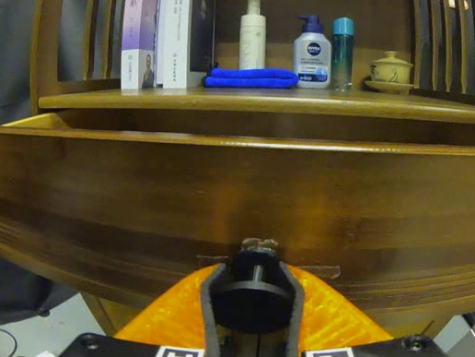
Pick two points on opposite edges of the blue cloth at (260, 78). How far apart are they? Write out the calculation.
Real span ≈ 13.7 cm
Opposite edges: (205, 77), (296, 79)
Apparent span = √((296 - 205)² + (79 - 77)²) = 91 px
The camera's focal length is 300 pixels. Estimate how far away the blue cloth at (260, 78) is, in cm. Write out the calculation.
Depth = focal length · real span / apparent span = 300 · 13.7 / 91 = 45.2 cm
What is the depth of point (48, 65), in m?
0.292
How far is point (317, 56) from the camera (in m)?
0.467
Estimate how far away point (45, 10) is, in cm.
25.7
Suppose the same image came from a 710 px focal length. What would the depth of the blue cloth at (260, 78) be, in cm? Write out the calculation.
Depth = focal length · real span / apparent span = 710 · 13.7 / 91 = 106.9 cm
